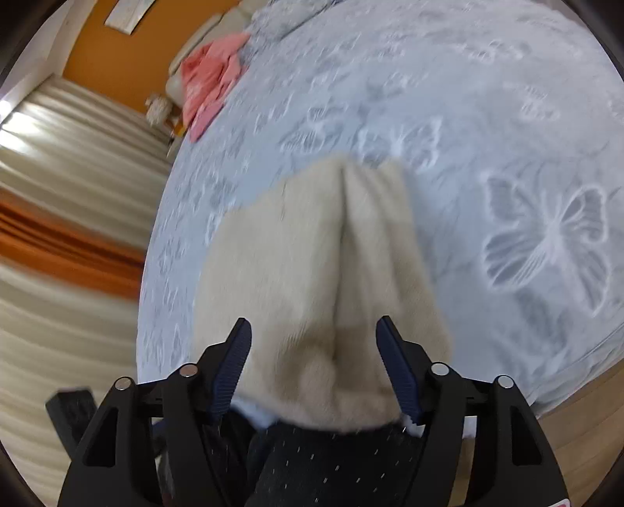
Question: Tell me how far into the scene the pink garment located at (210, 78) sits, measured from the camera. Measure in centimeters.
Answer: Maybe 102.9 centimeters.

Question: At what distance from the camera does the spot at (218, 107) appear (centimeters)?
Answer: About 93.1 centimeters.

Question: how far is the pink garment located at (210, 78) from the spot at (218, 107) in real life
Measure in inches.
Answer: Somewhere around 15.1 inches.

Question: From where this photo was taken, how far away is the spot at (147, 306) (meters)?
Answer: It's about 0.685 meters away.

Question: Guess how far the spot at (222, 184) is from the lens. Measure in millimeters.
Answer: It's roughly 529 millimeters from the lens.

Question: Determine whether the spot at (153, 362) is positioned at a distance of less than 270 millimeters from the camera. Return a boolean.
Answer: False

